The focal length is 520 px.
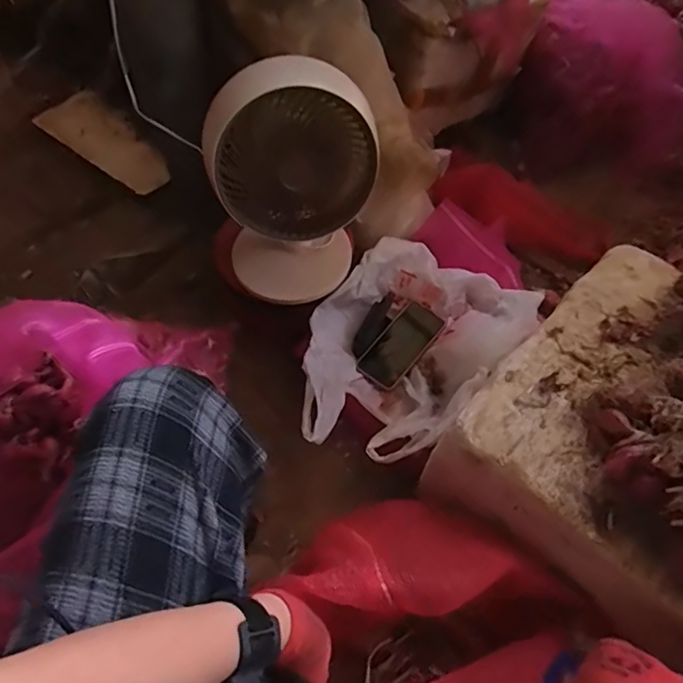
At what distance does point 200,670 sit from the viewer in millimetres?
367

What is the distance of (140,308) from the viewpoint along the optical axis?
107.0 centimetres

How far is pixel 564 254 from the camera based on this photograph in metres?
1.141

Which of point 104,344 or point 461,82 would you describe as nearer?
point 104,344

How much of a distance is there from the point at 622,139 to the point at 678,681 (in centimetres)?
121.1

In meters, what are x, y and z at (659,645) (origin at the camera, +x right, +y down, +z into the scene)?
(0.326, 0.312, 0.538)

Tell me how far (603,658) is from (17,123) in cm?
172.0

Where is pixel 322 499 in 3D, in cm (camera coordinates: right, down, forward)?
(-3.1, 25.7, 85.4)

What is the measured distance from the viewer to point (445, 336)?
2.961 feet

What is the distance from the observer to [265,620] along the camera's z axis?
1.345 feet

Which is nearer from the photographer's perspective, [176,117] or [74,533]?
[74,533]

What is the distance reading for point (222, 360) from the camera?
37.52 inches

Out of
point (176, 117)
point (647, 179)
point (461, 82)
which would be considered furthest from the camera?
point (647, 179)

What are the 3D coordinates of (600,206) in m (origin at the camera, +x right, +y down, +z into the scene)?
(0.636, -0.331, 1.290)

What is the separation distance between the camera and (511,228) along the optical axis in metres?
1.140

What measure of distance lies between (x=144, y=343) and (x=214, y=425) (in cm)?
28.8

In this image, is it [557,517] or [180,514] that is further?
[557,517]

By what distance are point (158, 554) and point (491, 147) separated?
133.8cm

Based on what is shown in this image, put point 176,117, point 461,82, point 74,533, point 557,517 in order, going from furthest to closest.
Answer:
point 461,82 → point 176,117 → point 557,517 → point 74,533

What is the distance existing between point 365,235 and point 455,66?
456 millimetres

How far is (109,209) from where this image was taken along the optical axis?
4.296 feet

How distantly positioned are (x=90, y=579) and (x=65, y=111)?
1.452 m

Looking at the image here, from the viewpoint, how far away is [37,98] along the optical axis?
145.3cm
